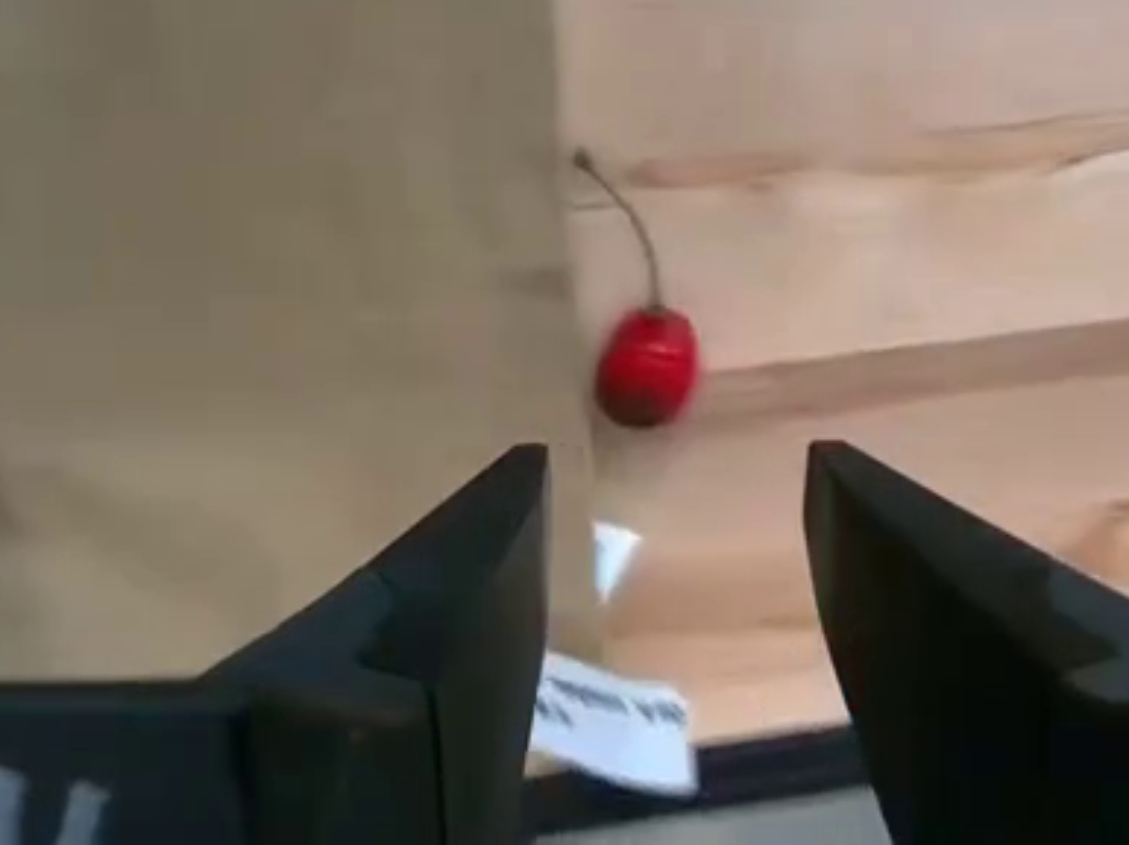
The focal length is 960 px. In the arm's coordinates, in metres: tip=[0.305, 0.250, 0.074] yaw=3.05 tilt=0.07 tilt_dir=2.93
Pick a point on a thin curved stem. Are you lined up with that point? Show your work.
Thin curved stem: pixel (579, 159)
Spot straight below the gripper: (630, 262)
Offset right in the picture ≈ -0.010 m
Offset up in the picture ≈ 0.020 m
Picture right, in the arm's axes = (cos(yaw), sin(yaw)) = (cos(3.05), sin(3.05)) = (-0.996, 0.091)
Picture up, in the arm's axes = (-sin(yaw), cos(yaw)) = (-0.091, -0.996)
Move = offset right × picture right + offset up × picture up = -0.010 × (-0.996, 0.091) + 0.020 × (-0.091, -0.996) = (0.008, -0.021) m
Goal = tip + move = (0.305, 0.250) + (0.008, -0.021) = (0.313, 0.229) m
Distance to move = √(0.008² + (-0.021)²) = 0.022 m
Lined up (within 0.02 m)? 0.022 ≥ 0.02, so no
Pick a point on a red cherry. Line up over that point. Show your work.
Red cherry: pixel (646, 365)
Spot straight below the gripper: (630, 262)
Offset right in the picture ≈ 0.002 m
Offset up in the picture ≈ -0.015 m
Picture right, in the arm's axes = (cos(yaw), sin(yaw)) = (cos(3.05), sin(3.05)) = (-0.996, 0.091)
Picture up, in the arm's axes = (-sin(yaw), cos(yaw)) = (-0.091, -0.996)
Move = offset right × picture right + offset up × picture up = 0.002 × (-0.996, 0.091) + (-0.015) × (-0.091, -0.996) = (-0.001, 0.015) m
Goal = tip + move = (0.305, 0.250) + (-0.001, 0.015) = (0.304, 0.265) m
Distance to move = √((-0.001)² + 0.015²) = 0.015 m
Lined up before moving (within 0.02 m)? 0.015 < 0.02, so yes
